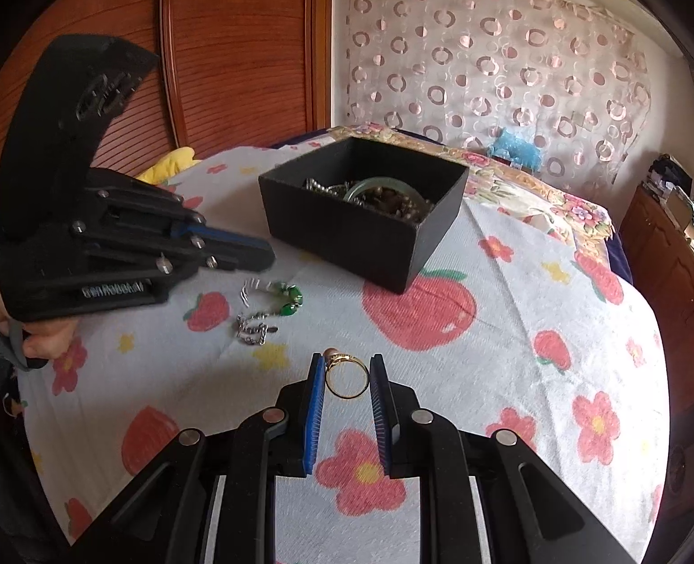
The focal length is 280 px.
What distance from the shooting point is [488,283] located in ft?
0.633

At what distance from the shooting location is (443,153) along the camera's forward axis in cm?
115.1

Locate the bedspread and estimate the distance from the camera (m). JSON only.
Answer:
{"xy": [506, 352], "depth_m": 0.150}

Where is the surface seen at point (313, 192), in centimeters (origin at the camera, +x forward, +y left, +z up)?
(16.9, 2.1, 5.7)

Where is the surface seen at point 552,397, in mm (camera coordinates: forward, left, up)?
(125, -128, -69)

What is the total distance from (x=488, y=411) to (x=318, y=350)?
10.3 cm

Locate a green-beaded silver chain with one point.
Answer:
[270, 314]

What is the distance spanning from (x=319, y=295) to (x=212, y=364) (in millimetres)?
83

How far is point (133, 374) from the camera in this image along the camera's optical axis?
135 mm

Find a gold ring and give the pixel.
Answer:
(347,375)

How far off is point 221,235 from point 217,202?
0.177 meters

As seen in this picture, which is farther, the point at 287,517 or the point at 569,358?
the point at 569,358

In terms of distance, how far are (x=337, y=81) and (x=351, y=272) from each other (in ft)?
7.664

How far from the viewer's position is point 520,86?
1211 mm

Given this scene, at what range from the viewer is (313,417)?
7.9 centimetres

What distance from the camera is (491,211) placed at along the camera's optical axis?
0.269 metres

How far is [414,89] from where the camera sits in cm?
162.5

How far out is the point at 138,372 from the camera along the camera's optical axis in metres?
0.137

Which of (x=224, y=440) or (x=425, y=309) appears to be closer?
(x=224, y=440)

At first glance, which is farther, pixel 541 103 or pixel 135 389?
pixel 541 103
